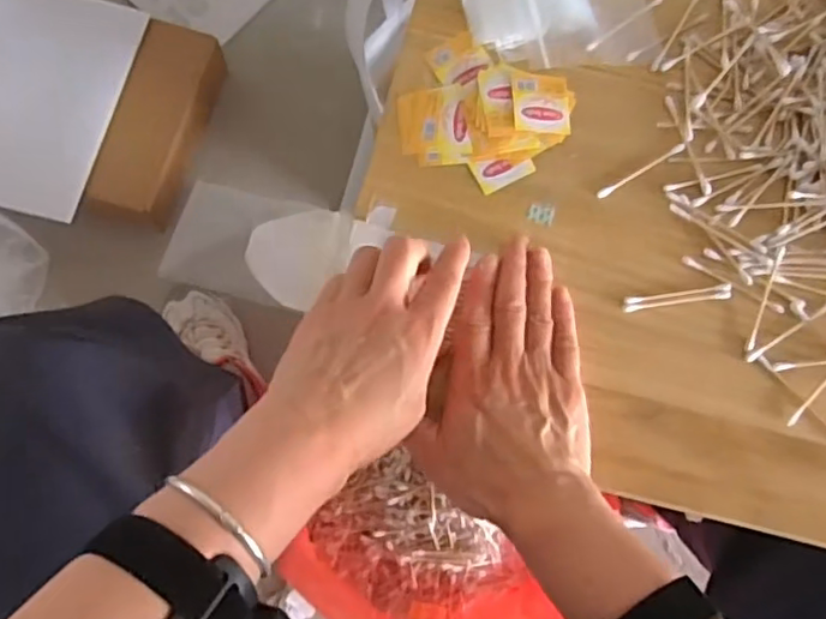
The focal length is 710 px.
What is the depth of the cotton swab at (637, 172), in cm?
48.1
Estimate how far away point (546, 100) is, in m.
0.482
